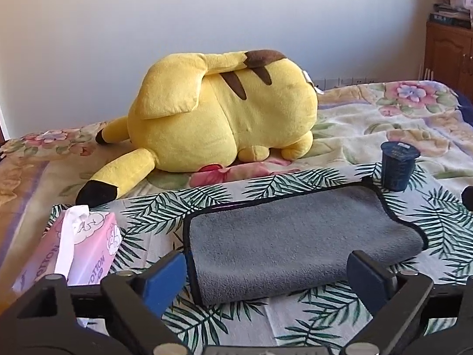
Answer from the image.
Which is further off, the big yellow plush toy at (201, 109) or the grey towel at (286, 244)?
The big yellow plush toy, it's more distant.
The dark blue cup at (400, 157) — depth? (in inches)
Its depth is about 19.2 in.
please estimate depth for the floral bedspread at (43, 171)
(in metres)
Close to 0.591 m.
